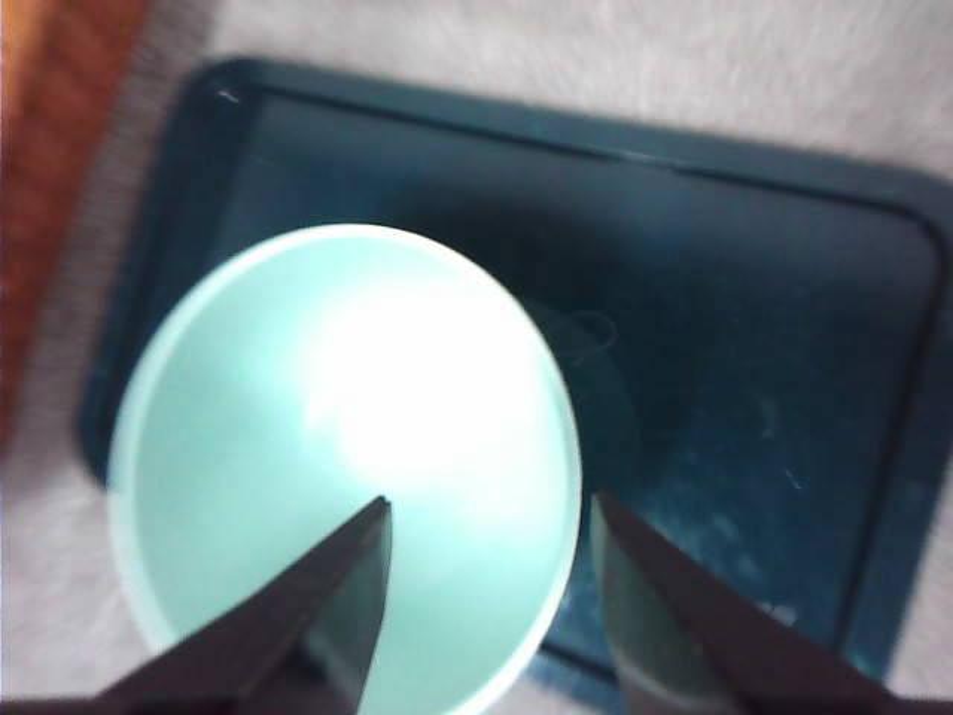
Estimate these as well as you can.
**How much should the hand move up or down, in its own frame, to line up with the black tray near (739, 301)?**
Up 0.019 metres

**What distance lies between the green bowl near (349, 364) and the tips of the gripper?**
0.098 metres

**How far must the jaws travel forward to reach the level of the black tray?**
0.075 metres

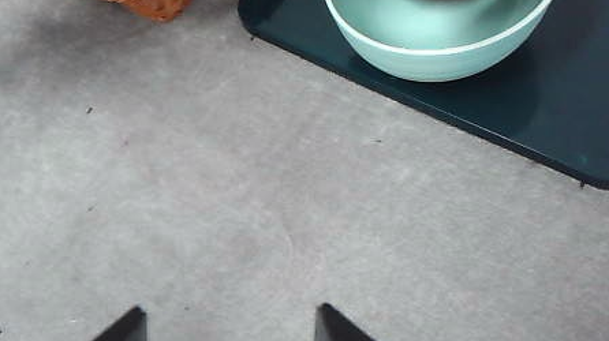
**What distance lies between the dark tray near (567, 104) and the tips of the gripper?**
0.278 metres

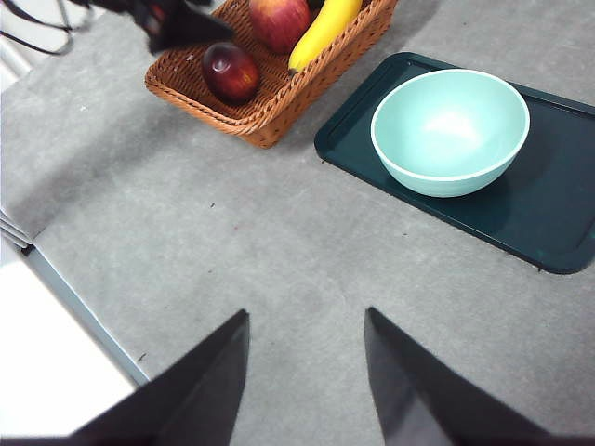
**What distance lies between the green bowl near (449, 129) and the tips of the gripper?**
0.322 metres

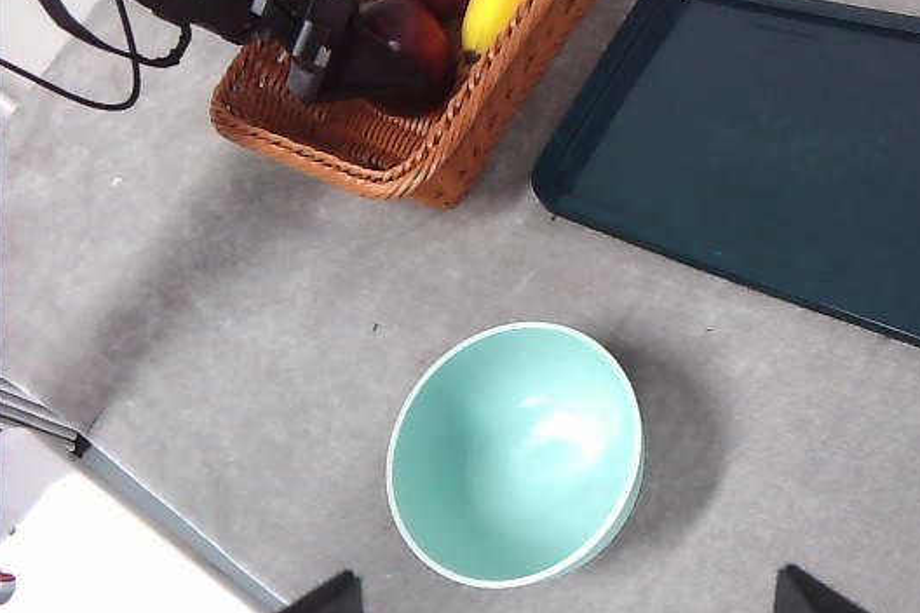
**What distance lies between the dark tray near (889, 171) and the tips of the gripper?**
0.327 metres

